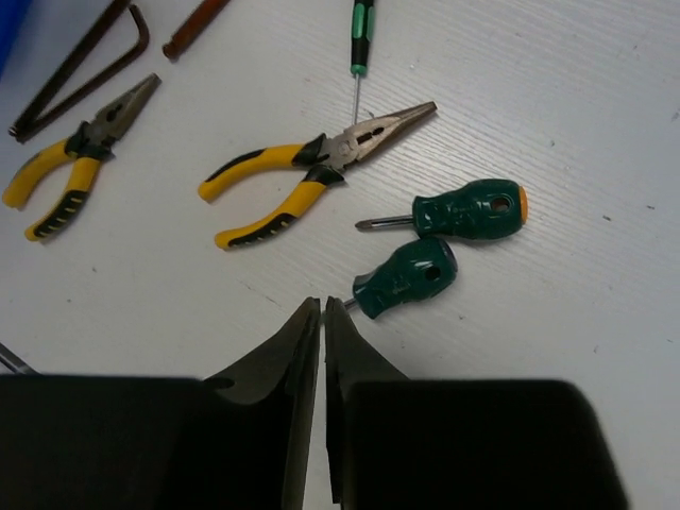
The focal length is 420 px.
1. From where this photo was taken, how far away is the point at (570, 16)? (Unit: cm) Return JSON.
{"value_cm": 23.6}
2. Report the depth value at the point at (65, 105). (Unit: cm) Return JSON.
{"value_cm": 32.8}
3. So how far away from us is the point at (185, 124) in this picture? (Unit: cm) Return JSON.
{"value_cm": 30.0}
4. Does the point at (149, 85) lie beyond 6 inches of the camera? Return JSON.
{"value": true}
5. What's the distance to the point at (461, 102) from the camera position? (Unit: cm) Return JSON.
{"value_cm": 25.1}
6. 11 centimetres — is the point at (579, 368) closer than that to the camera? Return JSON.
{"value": false}
